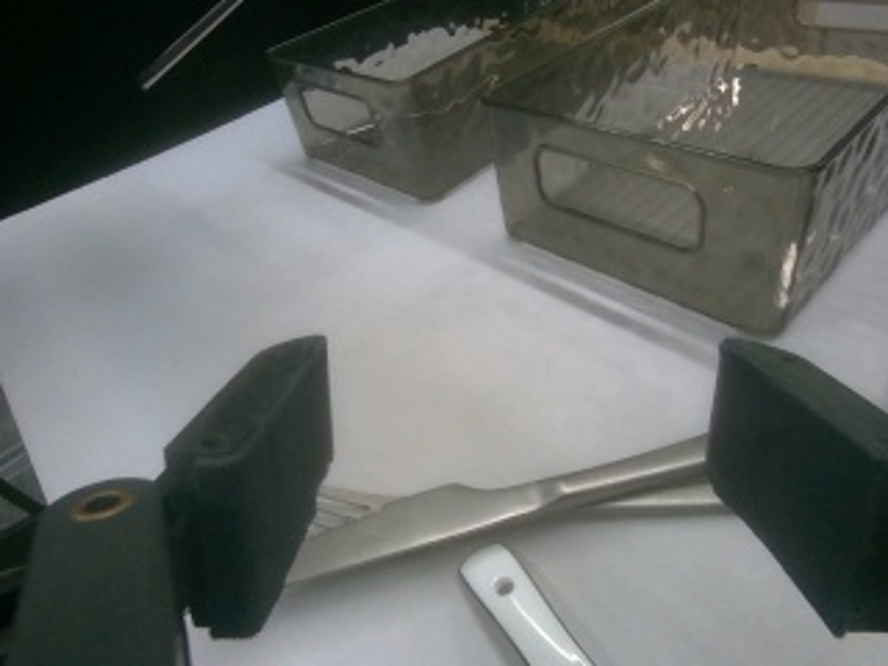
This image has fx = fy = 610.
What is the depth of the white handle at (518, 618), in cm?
16.9
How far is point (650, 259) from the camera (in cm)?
26.2
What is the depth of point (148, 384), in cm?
29.4
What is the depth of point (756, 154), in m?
0.34
